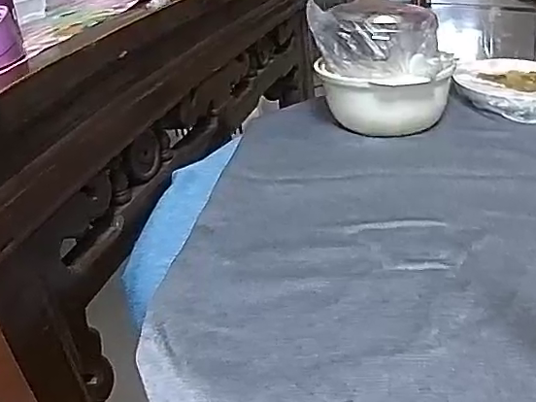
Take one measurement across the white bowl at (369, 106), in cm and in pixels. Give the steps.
True size ≈ 15.2 cm
Edge pixels: (326, 96), (446, 103)
Apparent size = sqrt((446 - 326)^2 + (103 - 96)^2) = 120 px
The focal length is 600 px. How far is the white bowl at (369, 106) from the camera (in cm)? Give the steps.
Depth = focal length * true size / apparent size = 600 * 15.2 / 120 = 76.0 cm
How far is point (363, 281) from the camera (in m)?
0.49
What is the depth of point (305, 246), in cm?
53.9
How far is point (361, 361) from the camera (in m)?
0.41
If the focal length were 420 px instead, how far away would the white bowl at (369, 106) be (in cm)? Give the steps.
Depth = focal length * true size / apparent size = 420 * 15.2 / 120 = 53.2 cm
